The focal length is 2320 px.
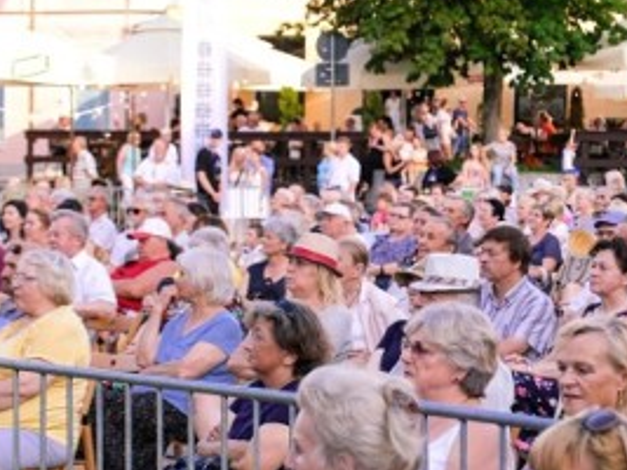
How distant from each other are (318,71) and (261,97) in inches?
517

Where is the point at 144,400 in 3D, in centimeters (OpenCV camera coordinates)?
(-61, 60, 847)

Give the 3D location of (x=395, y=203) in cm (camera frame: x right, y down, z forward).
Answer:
(69, -27, 1955)

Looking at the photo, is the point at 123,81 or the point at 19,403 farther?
the point at 123,81

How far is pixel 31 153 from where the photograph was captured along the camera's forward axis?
1446 inches

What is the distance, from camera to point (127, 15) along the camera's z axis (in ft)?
169

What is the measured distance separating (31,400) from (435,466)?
228 cm

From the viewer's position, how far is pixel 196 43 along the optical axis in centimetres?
2427

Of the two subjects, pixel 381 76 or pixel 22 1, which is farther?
pixel 22 1

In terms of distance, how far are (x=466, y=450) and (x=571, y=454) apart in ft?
4.15

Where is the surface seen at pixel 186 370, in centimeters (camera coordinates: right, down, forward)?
(-54, 58, 995)

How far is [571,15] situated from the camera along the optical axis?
39899 mm

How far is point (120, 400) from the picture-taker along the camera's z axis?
8.63 metres

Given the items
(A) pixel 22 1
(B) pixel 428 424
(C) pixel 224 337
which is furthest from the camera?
(A) pixel 22 1

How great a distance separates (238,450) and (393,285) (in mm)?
8327

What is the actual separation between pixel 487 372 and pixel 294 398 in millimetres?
1083

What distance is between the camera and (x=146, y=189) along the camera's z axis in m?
20.0

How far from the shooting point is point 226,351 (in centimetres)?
1014

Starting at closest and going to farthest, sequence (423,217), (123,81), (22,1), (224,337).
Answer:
1. (224,337)
2. (423,217)
3. (123,81)
4. (22,1)

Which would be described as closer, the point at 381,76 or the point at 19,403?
the point at 19,403

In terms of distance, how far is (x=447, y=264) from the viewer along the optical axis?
35.6 feet

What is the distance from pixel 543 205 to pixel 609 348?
10.5 meters

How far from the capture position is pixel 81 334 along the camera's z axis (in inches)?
397
